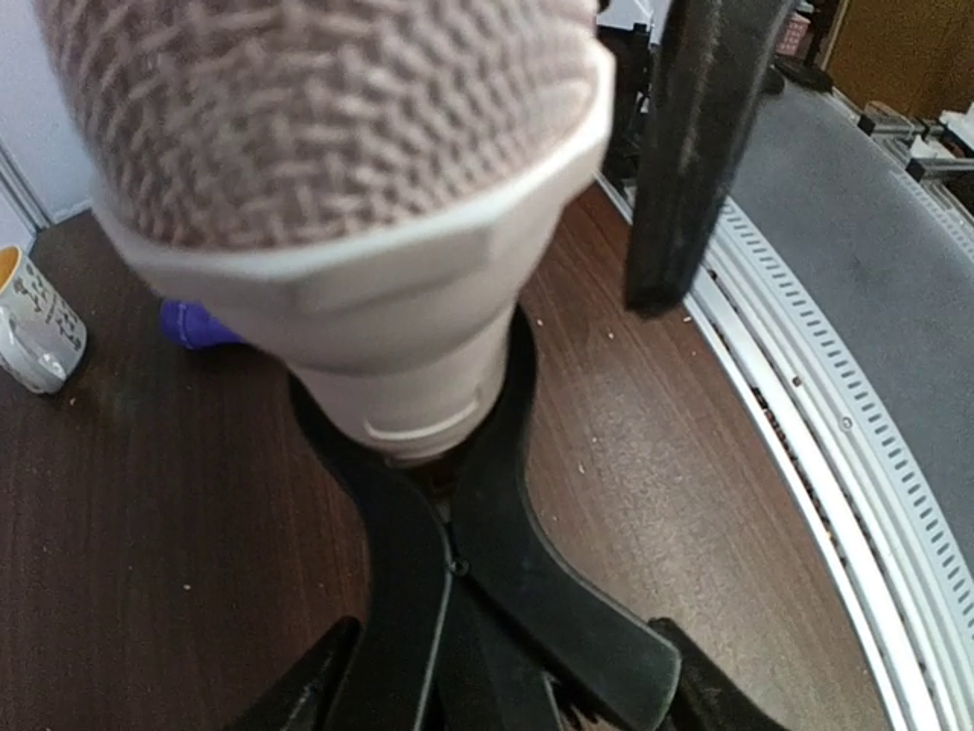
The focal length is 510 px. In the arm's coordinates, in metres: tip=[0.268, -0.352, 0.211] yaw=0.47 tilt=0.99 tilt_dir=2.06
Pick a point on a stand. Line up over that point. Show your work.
Stand: pixel (484, 635)
Where the gripper would land: (506, 647)
Offset right in the image ≈ -0.002 m
Offset up in the image ≈ 0.000 m
Image right, in the arm's axes = (cos(yaw), sin(yaw)) = (cos(0.47), sin(0.47)) = (0.892, 0.453)
Image up, in the arm's axes = (-sin(yaw), cos(yaw)) = (-0.453, 0.892)
Move = offset right * image right + offset up * image up = -0.002 * (0.892, 0.453) + 0.000 * (-0.453, 0.892) = (-0.002, -0.001) m
Goal = tip + move = (0.268, -0.352) + (-0.002, -0.001) = (0.266, -0.353) m
Distance to move = sqrt((-0.002)^2 + (-0.001)^2) = 0.002 m
Already lined up (within 0.02 m)? 0.002 < 0.02, so yes
